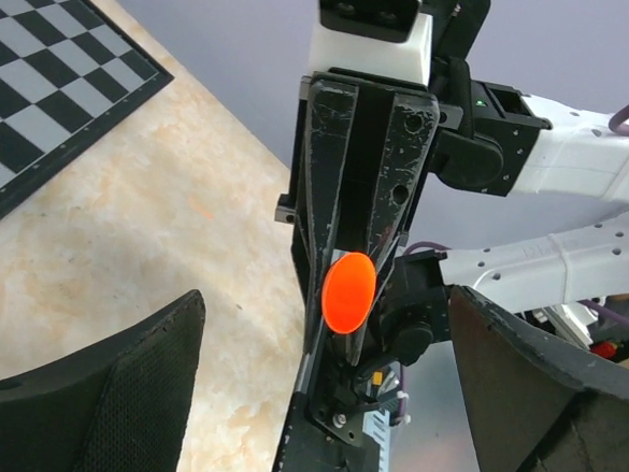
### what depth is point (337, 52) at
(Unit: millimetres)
215 millimetres

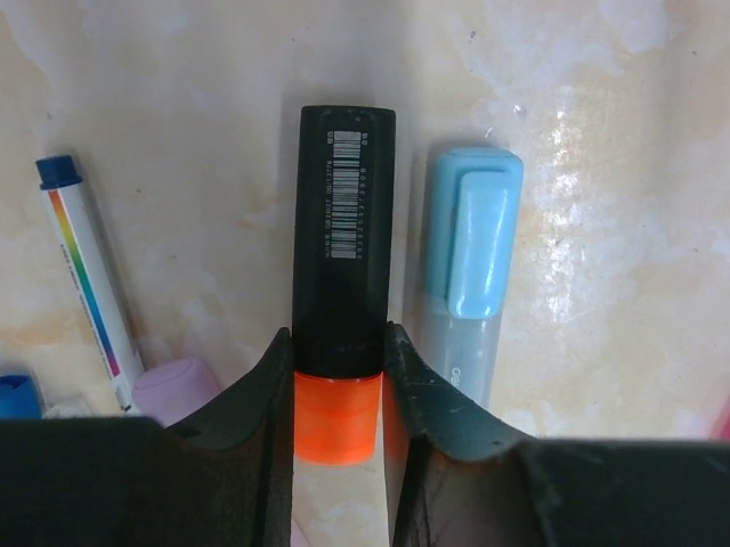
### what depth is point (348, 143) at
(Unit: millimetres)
121 millimetres

